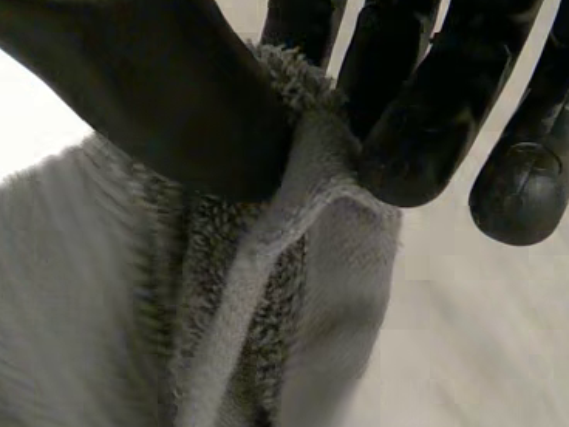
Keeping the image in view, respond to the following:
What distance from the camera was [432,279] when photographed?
22.44 inches

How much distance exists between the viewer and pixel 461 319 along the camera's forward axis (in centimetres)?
55.9

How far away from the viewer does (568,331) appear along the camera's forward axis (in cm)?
52.0

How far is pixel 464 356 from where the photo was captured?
1.833 feet

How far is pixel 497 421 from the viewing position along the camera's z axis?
0.547 m
